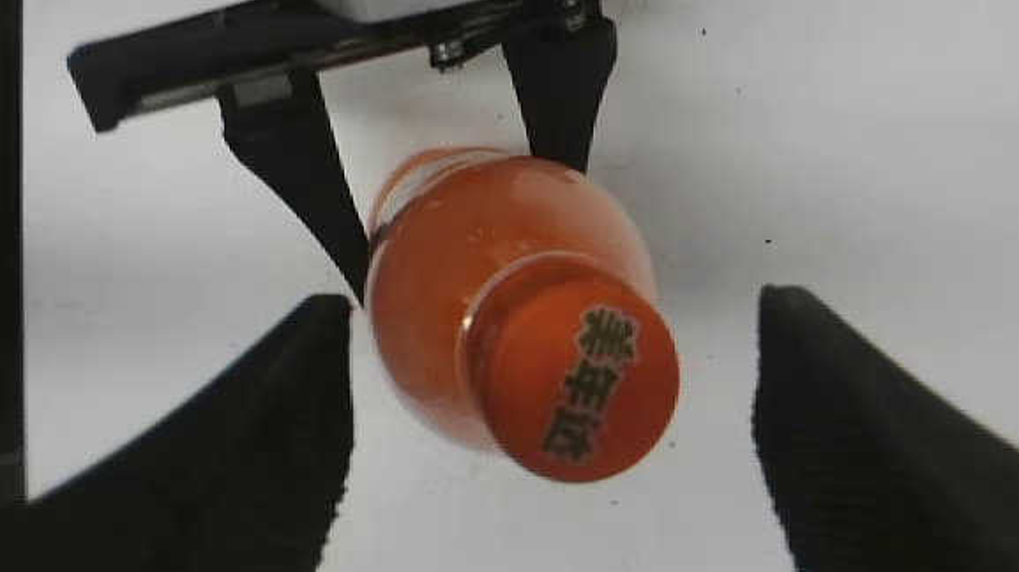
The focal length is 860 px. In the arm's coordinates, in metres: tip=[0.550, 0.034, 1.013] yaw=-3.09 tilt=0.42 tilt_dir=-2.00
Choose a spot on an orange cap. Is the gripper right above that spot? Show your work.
Orange cap: at (578, 366)
Going straight down, the gripper lands at: (560, 361)
Error right in the picture ≈ 0.003 m
Error up in the picture ≈ 0.000 m
Picture right, in the arm's axes = (cos(yaw), sin(yaw)) = (cos(-3.09), sin(-3.09)) = (-0.999, -0.052)
Picture up, in the arm's axes = (-sin(yaw), cos(yaw)) = (0.052, -0.999)
Move = error right × picture right + error up × picture up = 0.003 × (-0.999, -0.052) + 0.000 × (0.052, -0.999) = (-0.003, 0.000) m
New position = tip + move = (0.550, 0.034) + (-0.003, 0.000) = (0.547, 0.034) m
Length of the move = √((-0.003)² + 0.000²) = 0.003 m
Lined up (within 0.02 m)? 0.003 < 0.02, so yes
